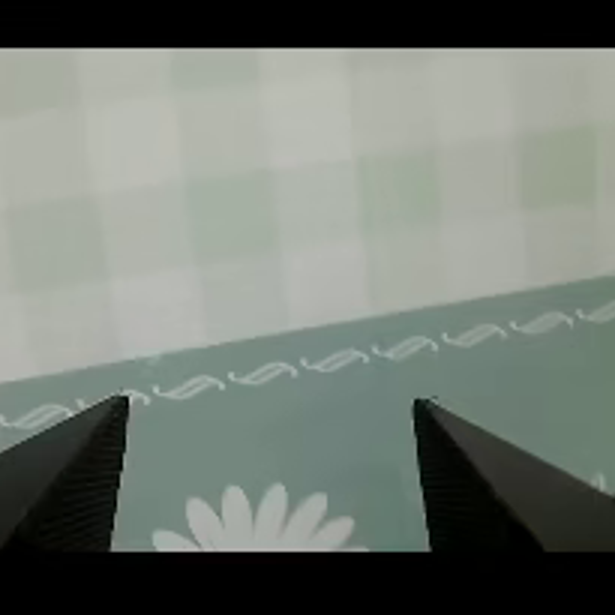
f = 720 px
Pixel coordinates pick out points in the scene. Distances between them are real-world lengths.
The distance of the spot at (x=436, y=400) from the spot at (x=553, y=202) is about 0.112 m.
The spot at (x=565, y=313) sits 0.363 m from the camera.
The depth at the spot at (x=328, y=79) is 0.326 m.
